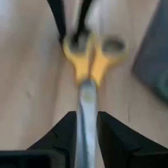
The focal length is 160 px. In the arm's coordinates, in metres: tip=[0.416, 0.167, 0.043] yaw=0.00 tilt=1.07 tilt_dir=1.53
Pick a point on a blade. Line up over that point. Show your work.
Blade: at (85, 105)
Spot straight below the gripper: (78, 139)
Offset right in the picture ≈ 0.008 m
Offset up in the picture ≈ 0.033 m
Picture right, in the arm's axes = (cos(yaw), sin(yaw)) = (cos(0.00), sin(0.00)) = (1.000, 0.000)
Picture up, in the arm's axes = (-sin(yaw), cos(yaw)) = (0.000, 1.000)
Move = offset right * picture right + offset up * picture up = 0.008 * (1.000, 0.000) + 0.033 * (0.000, 1.000) = (0.008, 0.033) m
New position = tip + move = (0.416, 0.167) + (0.008, 0.033) = (0.424, 0.200) m
Distance to move = sqrt(0.008^2 + 0.033^2) = 0.034 m
Lined up already (within 0.02 m)? 0.034 >= 0.02, so no
